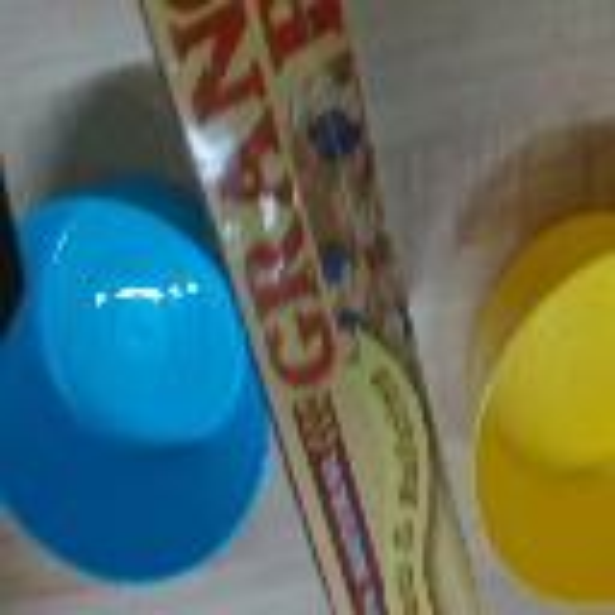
(1) Is the surface at 156,540 more than 0.1 metres from where the picture was taken? Yes or no?
Solution: Yes.
(2) Let me know the depth of the surface at 50,583. Measure in metres. Leave out the unit.
Solution: 0.281
(3) distance camera the surface at 141,156
Measure in metres. Leave out the unit.
Solution: 0.233
(4) How far is the surface at 156,540 located from the surface at 141,156? Measure in metres. Leave out the unit.
Solution: 0.113
